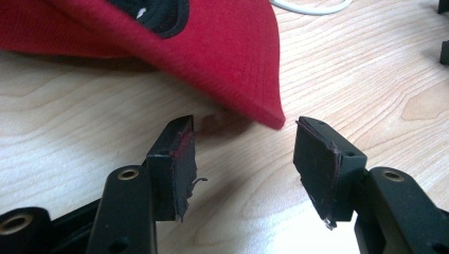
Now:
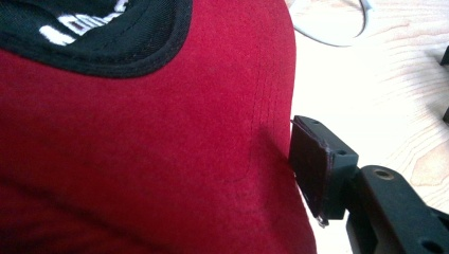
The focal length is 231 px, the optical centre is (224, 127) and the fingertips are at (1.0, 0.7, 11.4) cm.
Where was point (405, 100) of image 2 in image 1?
[395, 50]
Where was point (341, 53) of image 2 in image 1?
[326, 19]
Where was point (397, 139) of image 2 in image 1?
[387, 83]
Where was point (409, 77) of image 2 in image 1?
[400, 30]
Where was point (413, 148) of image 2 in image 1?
[405, 90]
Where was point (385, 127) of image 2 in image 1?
[374, 75]
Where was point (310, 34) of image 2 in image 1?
[294, 8]
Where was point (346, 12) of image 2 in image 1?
out of view
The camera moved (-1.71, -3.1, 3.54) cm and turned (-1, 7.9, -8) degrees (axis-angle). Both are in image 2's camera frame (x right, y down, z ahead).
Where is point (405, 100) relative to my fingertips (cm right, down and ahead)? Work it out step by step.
In image 1: (395, 50)
Lens distortion: small
Without the rotation = (395, 50) rotated by (1, -7.9, 8) degrees = (359, 73)
Shift in x = 359 - 405 = -46 px
Pixels from centre = 359 - 224 = 135 px
Depth = (focal length * move right - pixels from centre * move ahead) / shift = (231 * (-1.71) - 135 * 3.54) / (-46) = (-395.01 - 477.9) / (-46) = -872.91 / (-46) = 19.0 cm
Right of the camera = (x - centre x) * depth / focal length = (405 - 224) * 19.0 / 231 = 14.9 cm
Down from the camera = (y - centre y) * depth / focal length = (100 - 127) * 19.0 / 231 = -2.2 cm
Offset = (right, down, depth) - fingertips = (14.9, -2.2, 19.0) - (1.0, 0.7, 11.4) = (13.9, -2.9, 7.6) cm
Between the fingers? no
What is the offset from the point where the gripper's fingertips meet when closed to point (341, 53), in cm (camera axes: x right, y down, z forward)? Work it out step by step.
In image 1: (326, 19)
Lens distortion: small
Without the rotation = (326, 19) rotated by (1, -7.9, 8) degrees = (304, 32)
Shift in x = 304 - 341 = -37 px
Pixels from centre = 304 - 224 = 80 px
Depth = (focal length * move right - pixels from centre * move ahead) / shift = (231 * (-1.71) - 80 * 3.54) / (-37) = (-395.01 - 283.2) / (-37) = -678.21 / (-37) = 18.3 cm
Right of the camera = (x - centre x) * depth / focal length = (341 - 224) * 18.3 / 231 = 9.3 cm
Down from the camera = (y - centre y) * depth / focal length = (53 - 127) * 18.3 / 231 = -5.9 cm
Offset = (right, down, depth) - fingertips = (9.3, -5.9, 18.3) - (1.0, 0.7, 11.4) = (8.3, -6.6, 6.9) cm
Between the fingers? no
